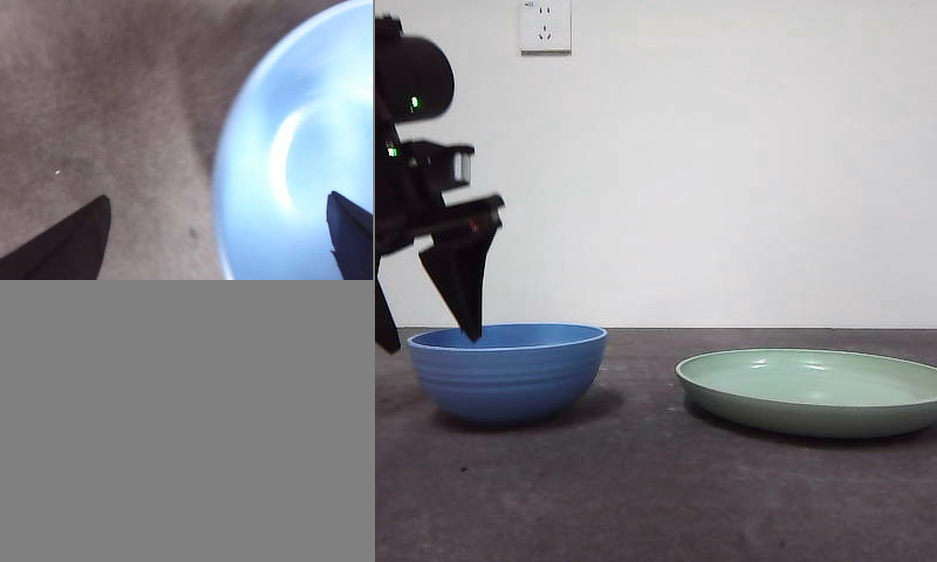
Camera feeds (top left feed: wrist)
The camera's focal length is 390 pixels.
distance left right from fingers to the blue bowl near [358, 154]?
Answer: Right: 6.2 cm.
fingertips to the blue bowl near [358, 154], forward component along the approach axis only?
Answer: ~5.3 cm.
